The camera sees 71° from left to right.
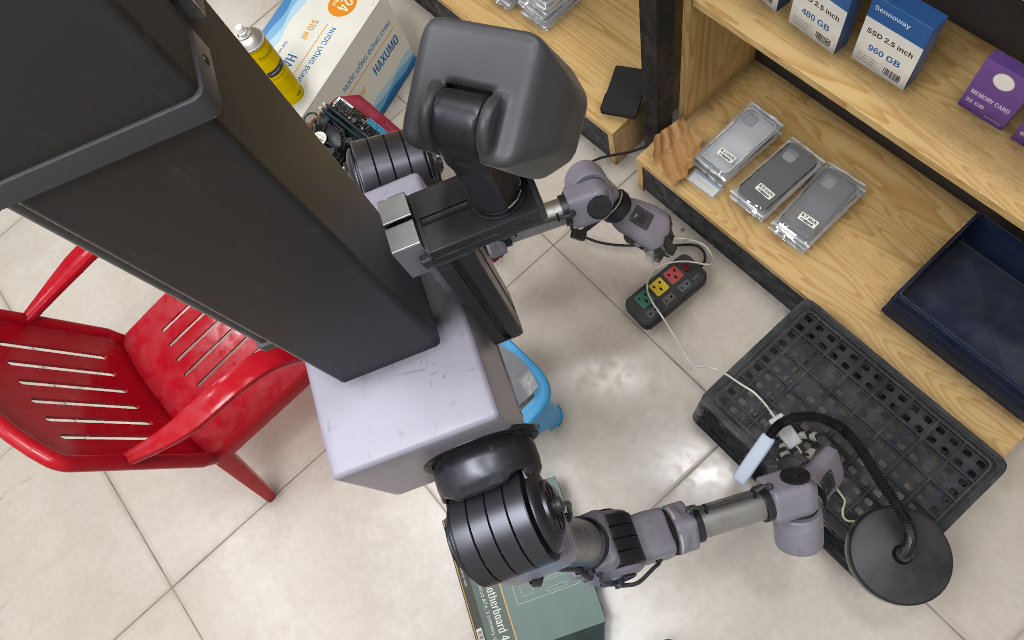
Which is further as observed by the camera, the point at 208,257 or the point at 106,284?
the point at 106,284

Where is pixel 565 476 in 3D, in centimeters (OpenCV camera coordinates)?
(11.7, 34.1, 155.7)

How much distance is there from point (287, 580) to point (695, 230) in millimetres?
1228

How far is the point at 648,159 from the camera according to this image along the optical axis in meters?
1.601

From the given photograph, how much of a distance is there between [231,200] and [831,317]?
124.3cm

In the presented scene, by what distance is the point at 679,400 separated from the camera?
5.119 feet

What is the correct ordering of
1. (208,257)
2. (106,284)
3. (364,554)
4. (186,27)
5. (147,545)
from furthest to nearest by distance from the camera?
(106,284), (147,545), (364,554), (208,257), (186,27)

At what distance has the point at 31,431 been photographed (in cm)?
112.7

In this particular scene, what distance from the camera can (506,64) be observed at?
18.45 inches

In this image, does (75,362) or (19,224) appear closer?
(75,362)

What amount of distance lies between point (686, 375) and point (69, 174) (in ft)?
4.572

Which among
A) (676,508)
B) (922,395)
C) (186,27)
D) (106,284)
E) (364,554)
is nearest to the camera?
(186,27)

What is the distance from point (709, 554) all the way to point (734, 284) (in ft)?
1.936

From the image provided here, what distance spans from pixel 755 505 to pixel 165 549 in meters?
1.362

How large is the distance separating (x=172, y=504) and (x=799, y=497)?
1420 mm

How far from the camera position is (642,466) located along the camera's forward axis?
1.532 meters

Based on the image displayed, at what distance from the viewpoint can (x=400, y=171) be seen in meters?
0.844

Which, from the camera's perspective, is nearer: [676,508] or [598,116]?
[676,508]

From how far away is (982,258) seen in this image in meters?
1.390

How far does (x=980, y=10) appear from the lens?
109.6 cm

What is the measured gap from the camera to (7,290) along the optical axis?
2.023m

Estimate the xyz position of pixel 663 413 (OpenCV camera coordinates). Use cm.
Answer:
(33.1, 20.4, 155.8)

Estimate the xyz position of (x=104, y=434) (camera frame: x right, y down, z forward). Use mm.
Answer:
(-712, 200, 1248)
